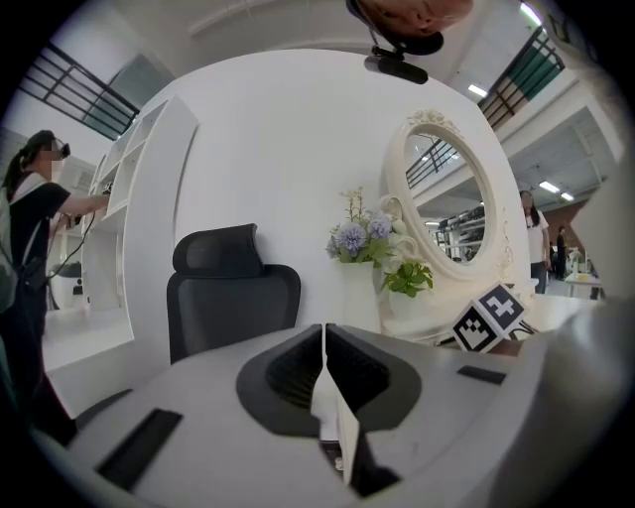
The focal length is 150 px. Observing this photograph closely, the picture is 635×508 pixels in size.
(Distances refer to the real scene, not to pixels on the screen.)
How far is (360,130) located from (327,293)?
1.997ft

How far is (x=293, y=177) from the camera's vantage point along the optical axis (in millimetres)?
505

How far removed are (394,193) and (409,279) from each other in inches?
10.26

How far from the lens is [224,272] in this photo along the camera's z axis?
1.401 feet

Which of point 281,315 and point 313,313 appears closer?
point 281,315

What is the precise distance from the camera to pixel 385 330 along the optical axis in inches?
11.33

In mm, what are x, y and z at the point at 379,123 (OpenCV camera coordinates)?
(234, -508, 460)

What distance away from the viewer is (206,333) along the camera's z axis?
0.378 metres

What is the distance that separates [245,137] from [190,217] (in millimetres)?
446

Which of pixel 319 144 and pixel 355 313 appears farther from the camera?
pixel 319 144

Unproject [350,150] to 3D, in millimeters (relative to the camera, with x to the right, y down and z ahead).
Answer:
(110, -367, 473)

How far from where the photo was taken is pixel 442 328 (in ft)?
0.831

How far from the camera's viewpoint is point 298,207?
1.633ft

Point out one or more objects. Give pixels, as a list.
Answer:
- person (30,248)

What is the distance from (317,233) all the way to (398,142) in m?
0.426

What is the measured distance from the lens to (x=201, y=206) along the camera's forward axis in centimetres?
55.2

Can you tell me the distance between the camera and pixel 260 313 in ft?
1.290
